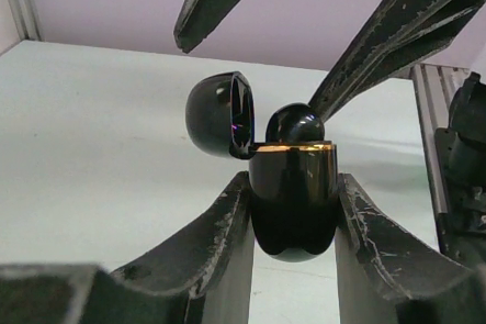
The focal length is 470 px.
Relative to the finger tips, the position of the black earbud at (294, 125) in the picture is higher.
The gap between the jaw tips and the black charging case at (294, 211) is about 3.8 cm.
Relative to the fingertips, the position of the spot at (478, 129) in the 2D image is higher.
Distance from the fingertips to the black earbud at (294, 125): 3.7 cm.
